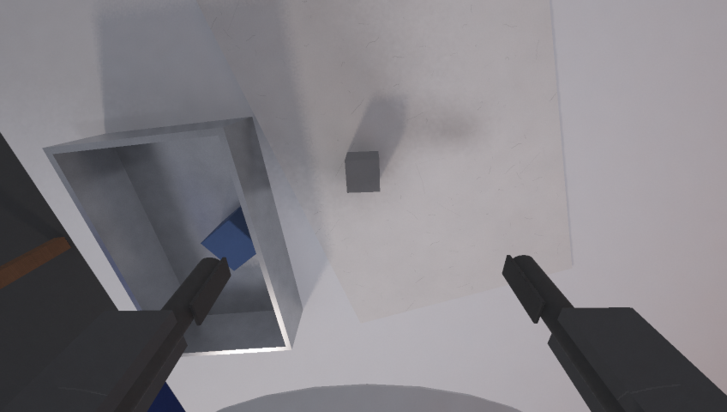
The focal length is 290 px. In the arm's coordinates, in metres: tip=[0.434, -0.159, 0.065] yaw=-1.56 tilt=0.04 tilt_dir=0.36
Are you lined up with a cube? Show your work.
Cube: pixel (363, 172)
Spot straight below the gripper: (367, 166)
Error right in the image ≈ -0.004 m
Error up in the image ≈ -0.004 m
Image right, in the arm's axes = (cos(yaw), sin(yaw)) = (cos(-1.56), sin(-1.56)) = (0.011, -1.000)
Image up, in the arm's axes = (-sin(yaw), cos(yaw)) = (1.000, 0.011)
Move = error right * image right + error up * image up = -0.004 * (0.011, -1.000) + (-0.004) * (1.000, 0.011) = (-0.004, 0.004) m
Goal = tip + move = (0.434, -0.159) + (-0.004, 0.004) = (0.430, -0.155) m
Distance to move = sqrt((-0.004)^2 + 0.004^2) = 0.006 m
Lined up (within 0.02 m)? 0.006 < 0.02, so yes
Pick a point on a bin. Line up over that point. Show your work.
Bin: pixel (175, 213)
Spot straight below the gripper: (367, 166)
Error right in the image ≈ -0.191 m
Error up in the image ≈ -0.055 m
Image right, in the arm's axes = (cos(yaw), sin(yaw)) = (cos(-1.56), sin(-1.56)) = (0.011, -1.000)
Image up, in the arm's axes = (-sin(yaw), cos(yaw)) = (1.000, 0.011)
Move = error right * image right + error up * image up = -0.191 * (0.011, -1.000) + (-0.055) * (1.000, 0.011) = (-0.057, 0.190) m
Goal = tip + move = (0.434, -0.159) + (-0.057, 0.190) = (0.377, 0.031) m
Distance to move = sqrt((-0.057)^2 + 0.190^2) = 0.198 m
Lined up before the move (within 0.02 m)? 0.198 >= 0.02, so no
